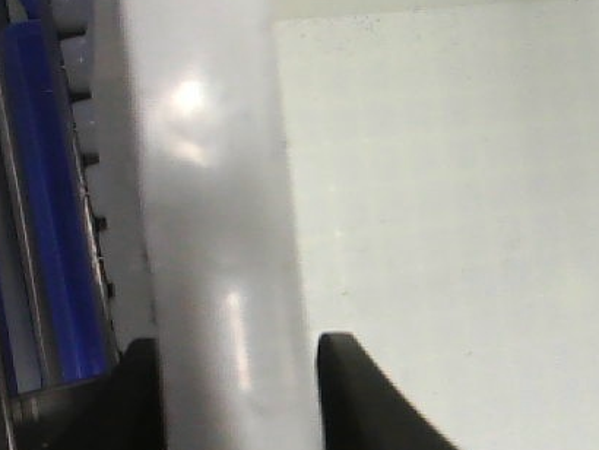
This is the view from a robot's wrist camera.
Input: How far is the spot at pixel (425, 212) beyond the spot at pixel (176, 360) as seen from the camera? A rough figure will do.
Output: ~231 mm.
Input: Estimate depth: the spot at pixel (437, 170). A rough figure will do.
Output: ~310 mm.
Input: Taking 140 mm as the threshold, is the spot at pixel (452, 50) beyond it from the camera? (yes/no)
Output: Yes.
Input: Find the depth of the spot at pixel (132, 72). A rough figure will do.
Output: ~75 mm.
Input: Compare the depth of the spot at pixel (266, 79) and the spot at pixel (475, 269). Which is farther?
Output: The spot at pixel (475, 269).
